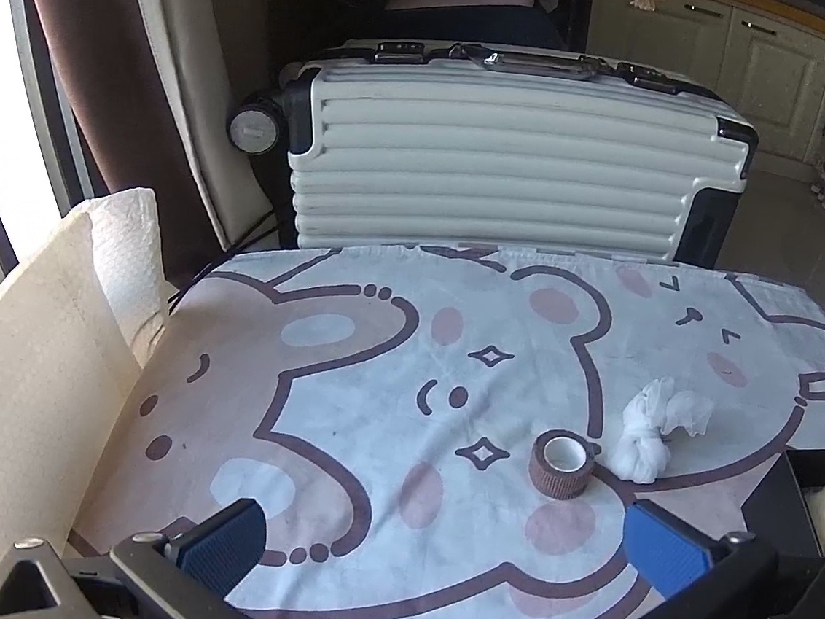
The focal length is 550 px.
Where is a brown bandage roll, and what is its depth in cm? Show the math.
Location: (561, 456)
Edges: (554, 499), (568, 431)
Size in pixels = √((568 − 554)² + (499 − 431)²) = 69 px
Physical size ≈ 4.9 cm
Distance from the camera = focal length × physical size ÷ size in pixels = 550 × 4.9 ÷ 69 = 39.1 cm
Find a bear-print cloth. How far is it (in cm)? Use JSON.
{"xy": [374, 393], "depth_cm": 42.9}
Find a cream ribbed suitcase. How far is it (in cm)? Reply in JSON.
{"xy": [415, 143], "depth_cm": 48.5}
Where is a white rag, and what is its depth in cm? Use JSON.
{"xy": [642, 456], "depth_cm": 36.1}
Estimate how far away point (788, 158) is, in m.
1.259
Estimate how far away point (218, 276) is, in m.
0.535
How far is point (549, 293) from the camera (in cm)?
52.0
